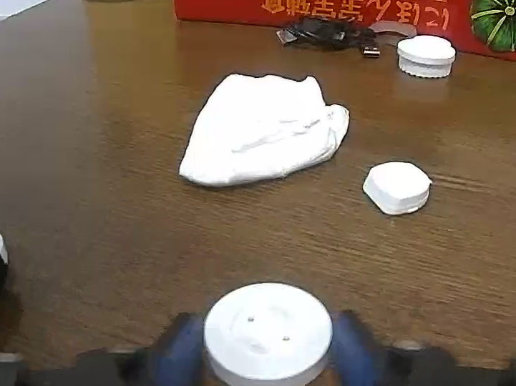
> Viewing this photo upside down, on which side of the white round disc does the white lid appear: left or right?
Left.
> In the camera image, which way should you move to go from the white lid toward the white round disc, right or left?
Left.
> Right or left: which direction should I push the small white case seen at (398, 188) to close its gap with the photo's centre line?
Left.
